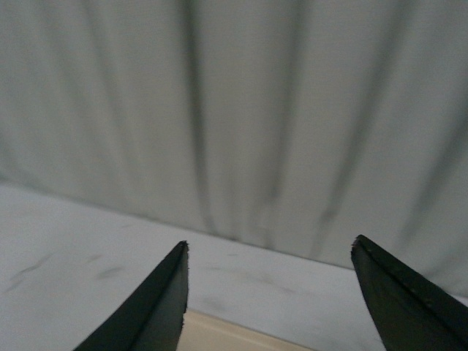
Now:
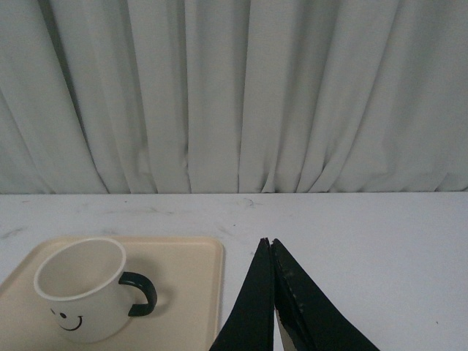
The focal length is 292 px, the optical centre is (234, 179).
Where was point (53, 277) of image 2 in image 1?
out of view
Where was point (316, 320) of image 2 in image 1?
on the gripper
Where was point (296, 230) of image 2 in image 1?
out of view
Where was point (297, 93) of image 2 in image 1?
out of view
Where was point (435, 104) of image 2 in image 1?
out of view
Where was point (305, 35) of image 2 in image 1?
out of view
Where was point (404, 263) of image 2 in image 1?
out of view
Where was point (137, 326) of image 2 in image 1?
out of view
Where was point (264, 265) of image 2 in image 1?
on the gripper
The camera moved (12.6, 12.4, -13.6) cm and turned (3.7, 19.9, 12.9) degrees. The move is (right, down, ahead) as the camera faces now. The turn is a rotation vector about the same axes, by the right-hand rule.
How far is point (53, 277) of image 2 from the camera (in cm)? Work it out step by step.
In image 1: out of view, so can't triangulate
Depth ≈ 33.6 cm
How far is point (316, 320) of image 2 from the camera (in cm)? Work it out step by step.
In image 1: it moves with the camera, so can't triangulate
Depth ≈ 6.3 cm
